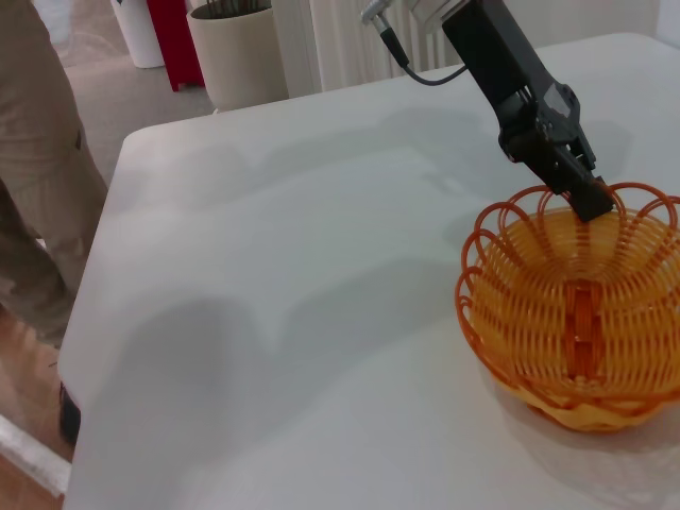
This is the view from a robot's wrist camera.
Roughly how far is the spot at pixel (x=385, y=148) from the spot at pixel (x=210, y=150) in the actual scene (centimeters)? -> Roughly 17.5 centimeters in a straight line.
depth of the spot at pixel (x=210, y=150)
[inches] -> Estimated at 24.6 inches.
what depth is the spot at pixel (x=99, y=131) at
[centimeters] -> Looks like 247.0 centimeters.
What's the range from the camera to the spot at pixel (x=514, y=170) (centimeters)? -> Close to 50.1 centimeters.
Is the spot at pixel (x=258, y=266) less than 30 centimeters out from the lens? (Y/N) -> N.
